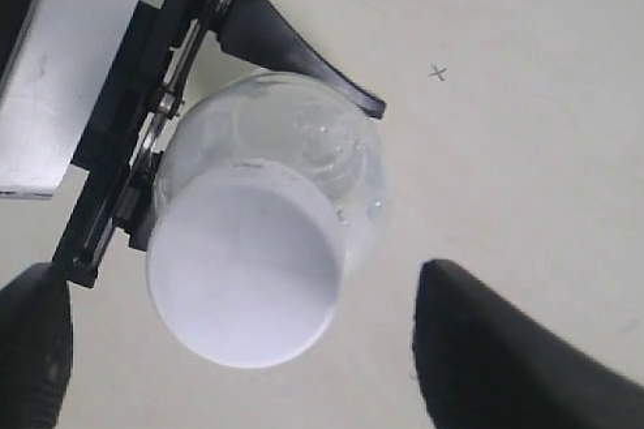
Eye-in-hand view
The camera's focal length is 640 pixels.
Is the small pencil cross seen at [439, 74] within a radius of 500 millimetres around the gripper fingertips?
yes
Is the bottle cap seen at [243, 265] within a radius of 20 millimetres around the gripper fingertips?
yes
